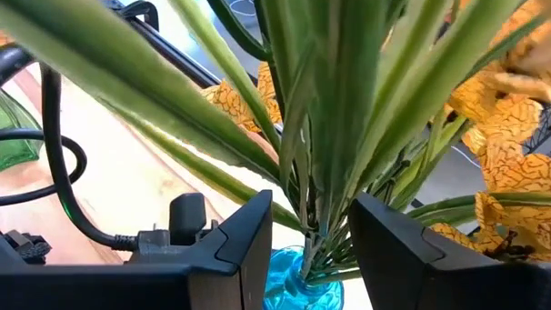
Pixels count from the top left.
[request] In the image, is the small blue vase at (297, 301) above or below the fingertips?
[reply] below
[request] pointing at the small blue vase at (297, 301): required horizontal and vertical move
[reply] left: 0.2 inches, then down: 4.4 inches
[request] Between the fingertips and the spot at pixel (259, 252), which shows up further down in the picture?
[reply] the spot at pixel (259, 252)
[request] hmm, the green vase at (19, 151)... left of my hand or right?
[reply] left
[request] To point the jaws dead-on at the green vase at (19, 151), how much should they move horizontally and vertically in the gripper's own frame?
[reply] left: 11.5 inches, then down: 1.9 inches
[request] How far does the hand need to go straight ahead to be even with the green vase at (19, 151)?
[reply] approx. 7.5 inches
